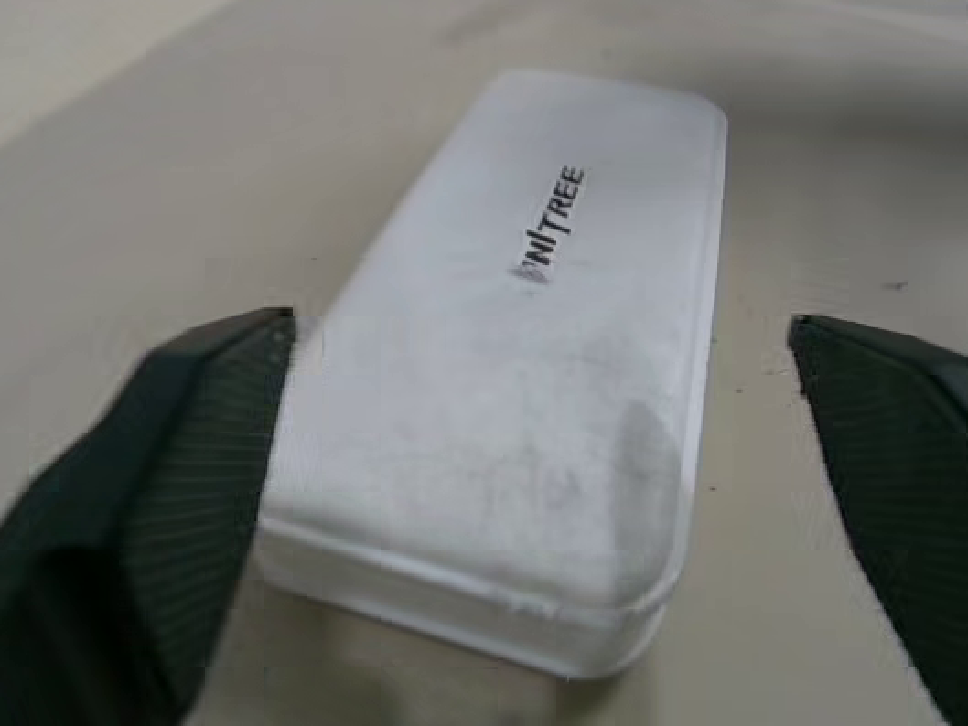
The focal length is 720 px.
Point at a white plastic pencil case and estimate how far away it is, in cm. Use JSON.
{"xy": [480, 487], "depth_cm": 11.9}
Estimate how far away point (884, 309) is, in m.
0.189
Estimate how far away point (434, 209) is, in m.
0.178
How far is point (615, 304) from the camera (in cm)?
15.2
